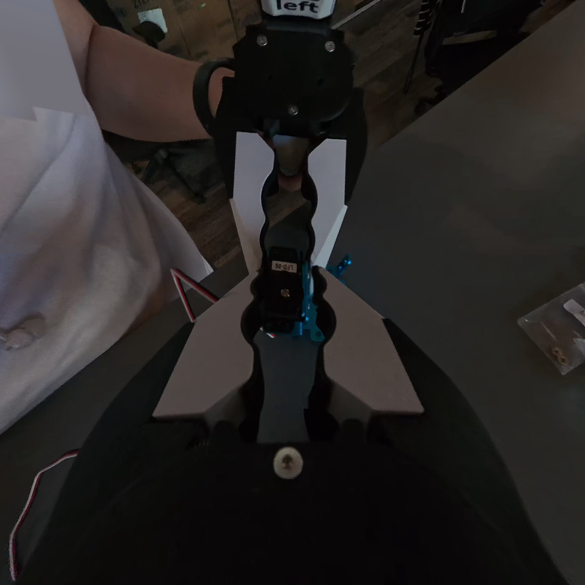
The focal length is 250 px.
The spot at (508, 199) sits 21.0 centimetres from the camera.
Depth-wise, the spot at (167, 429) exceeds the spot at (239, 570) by 2.2 centimetres.
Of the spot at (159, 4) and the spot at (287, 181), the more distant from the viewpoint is the spot at (159, 4).
